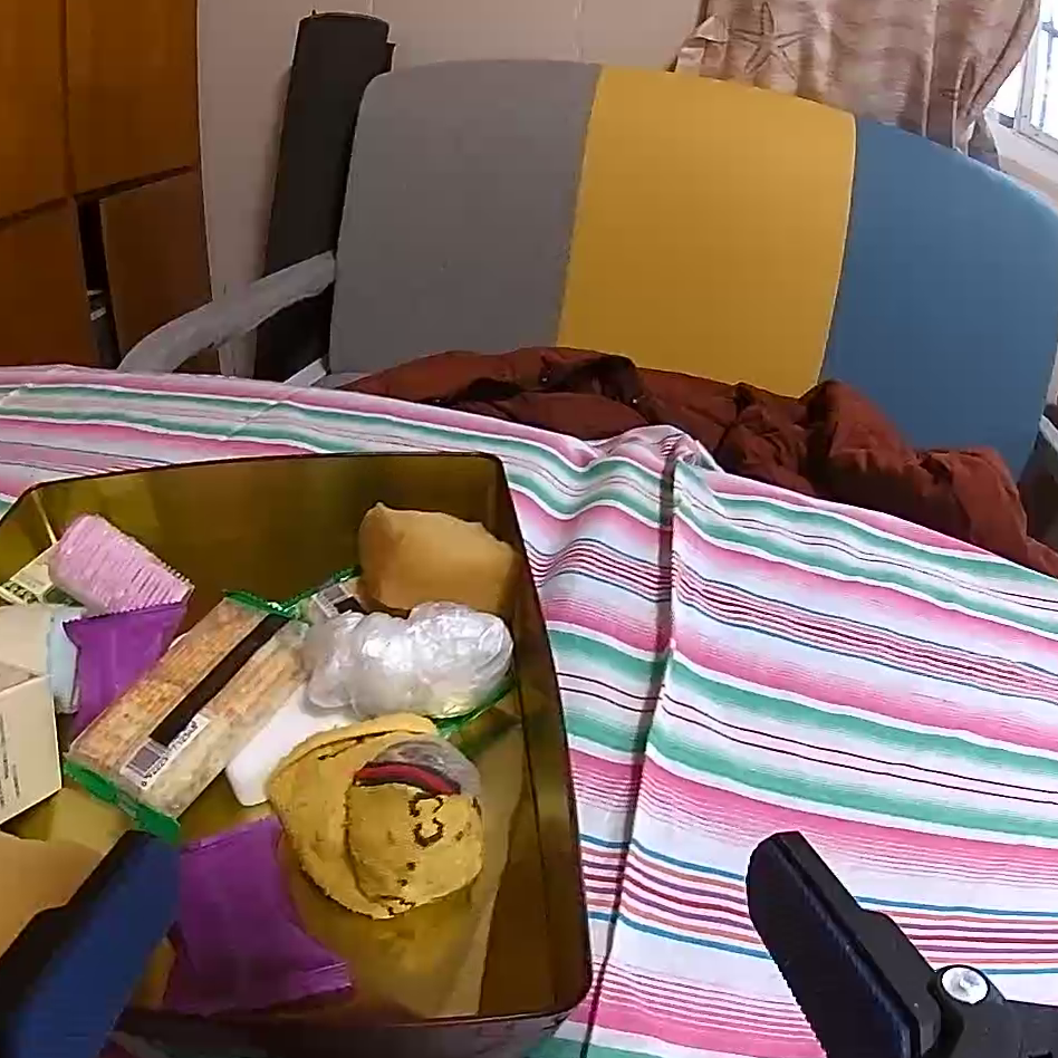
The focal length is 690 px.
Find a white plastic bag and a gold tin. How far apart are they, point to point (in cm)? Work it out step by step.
White plastic bag: at (410, 656), depth: about 23.6 cm
Gold tin: at (551, 744), depth: about 22.0 cm
Offset in the image plane: about 5.5 cm
Depth offset = 23.6 - 22.0 = 1.6 cm
Total distance = sqrt(offset in the image plane^2 + depth offset^2) = sqrt(5.5^2 + 1.6^2) = 5.7 cm
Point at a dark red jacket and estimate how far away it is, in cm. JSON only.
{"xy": [798, 432], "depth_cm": 69.5}
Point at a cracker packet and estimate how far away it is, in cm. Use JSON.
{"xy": [198, 709], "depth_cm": 23.0}
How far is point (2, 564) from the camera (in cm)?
30.8
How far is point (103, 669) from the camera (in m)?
0.250
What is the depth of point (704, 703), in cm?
29.6
